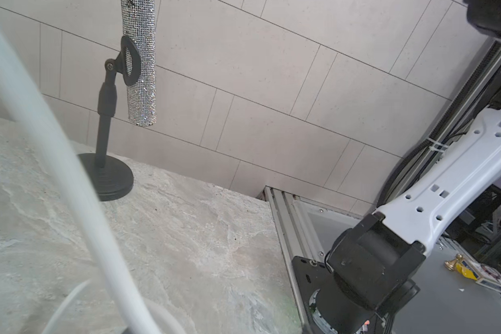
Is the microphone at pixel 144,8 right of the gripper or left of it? Left
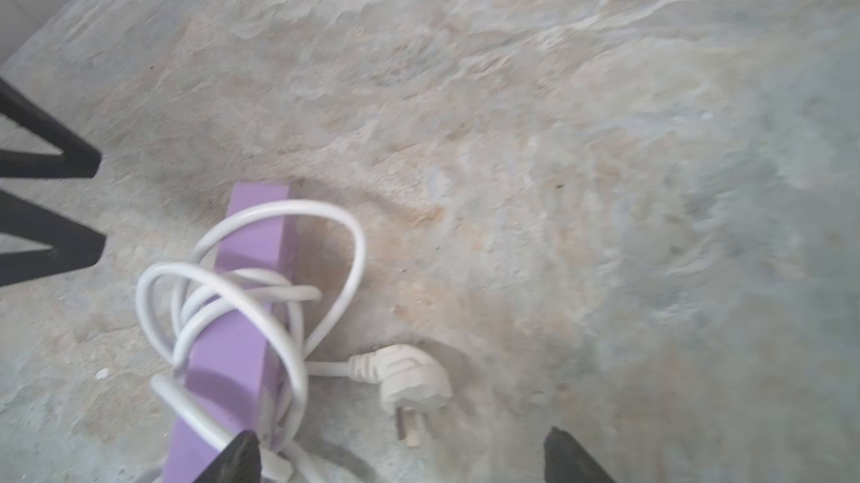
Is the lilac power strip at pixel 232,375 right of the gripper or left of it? Left
